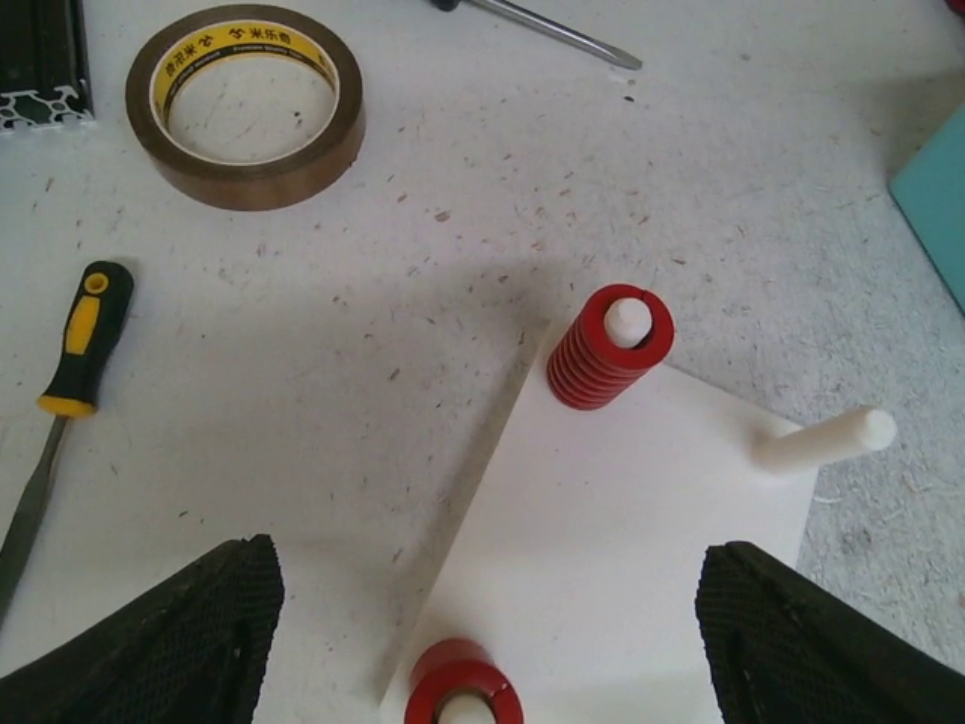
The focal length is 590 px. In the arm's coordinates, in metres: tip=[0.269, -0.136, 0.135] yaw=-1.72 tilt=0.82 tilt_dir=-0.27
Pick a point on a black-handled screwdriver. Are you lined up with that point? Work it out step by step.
Black-handled screwdriver: at (594, 46)
Going straight down, the gripper lands at: (456, 588)
Offset right in the image ≈ 0.067 m
Offset up in the image ≈ 0.265 m
Image right, in the arm's axes = (cos(yaw), sin(yaw)) = (cos(-1.72), sin(-1.72)) = (-0.149, -0.989)
Image up, in the arm's axes = (-sin(yaw), cos(yaw)) = (0.989, -0.149)
Move = offset right × image right + offset up × image up = 0.067 × (-0.149, -0.989) + 0.265 × (0.989, -0.149) = (0.252, -0.106) m
Goal = tip + move = (0.269, -0.136) + (0.252, -0.106) = (0.521, -0.242) m
Length of the move = √(0.252² + (-0.106)²) = 0.273 m
Lined up (within 0.02 m)? 0.273 ≥ 0.02, so no
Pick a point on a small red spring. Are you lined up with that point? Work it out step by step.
Small red spring: at (588, 370)
Going straight down, the gripper lands at: (456, 588)
Offset right in the image ≈ 0.040 m
Offset up in the image ≈ 0.067 m
Image right, in the arm's axes = (cos(yaw), sin(yaw)) = (cos(-1.72), sin(-1.72)) = (-0.149, -0.989)
Image up, in the arm's axes = (-sin(yaw), cos(yaw)) = (0.989, -0.149)
Move = offset right × image right + offset up × image up = 0.040 × (-0.149, -0.989) + 0.067 × (0.989, -0.149) = (0.060, -0.050) m
Goal = tip + move = (0.269, -0.136) + (0.060, -0.050) = (0.329, -0.186) m
Length of the move = √(0.060² + (-0.050)²) = 0.078 m
Lined up (within 0.02 m)? 0.078 ≥ 0.02, so no
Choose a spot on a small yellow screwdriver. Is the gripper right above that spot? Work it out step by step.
Small yellow screwdriver: at (98, 309)
Going straight down, the gripper lands at: (456, 588)
Offset right in the image ≈ -0.137 m
Offset up in the image ≈ 0.099 m
Image right, in the arm's axes = (cos(yaw), sin(yaw)) = (cos(-1.72), sin(-1.72)) = (-0.149, -0.989)
Image up, in the arm's axes = (-sin(yaw), cos(yaw)) = (0.989, -0.149)
Move = offset right × image right + offset up × image up = -0.137 × (-0.149, -0.989) + 0.099 × (0.989, -0.149) = (0.118, 0.121) m
Goal = tip + move = (0.269, -0.136) + (0.118, 0.121) = (0.387, -0.015) m
Length of the move = √(0.118² + 0.121²) = 0.169 m
Lined up (within 0.02 m)? 0.169 ≥ 0.02, so no
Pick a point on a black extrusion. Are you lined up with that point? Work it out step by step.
Black extrusion: at (45, 86)
Going straight down, the gripper lands at: (456, 588)
Offset right in the image ≈ -0.177 m
Offset up in the image ≈ 0.198 m
Image right, in the arm's axes = (cos(yaw), sin(yaw)) = (cos(-1.72), sin(-1.72)) = (-0.149, -0.989)
Image up, in the arm's axes = (-sin(yaw), cos(yaw)) = (0.989, -0.149)
Move = offset right × image right + offset up × image up = -0.177 × (-0.149, -0.989) + 0.198 × (0.989, -0.149) = (0.222, 0.146) m
Goal = tip + move = (0.269, -0.136) + (0.222, 0.146) = (0.491, 0.010) m
Length of the move = √(0.222² + 0.146²) = 0.266 m
Lined up (within 0.02 m)? 0.266 ≥ 0.02, so no
